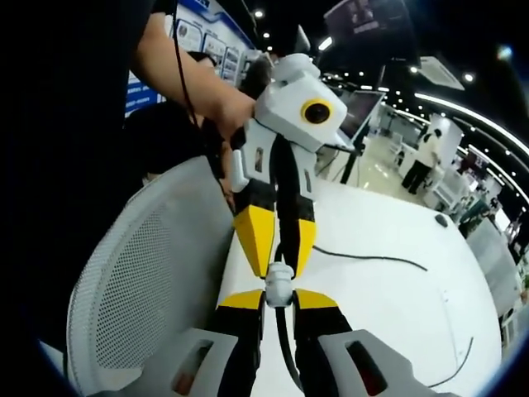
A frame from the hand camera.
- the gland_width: 19 mm.
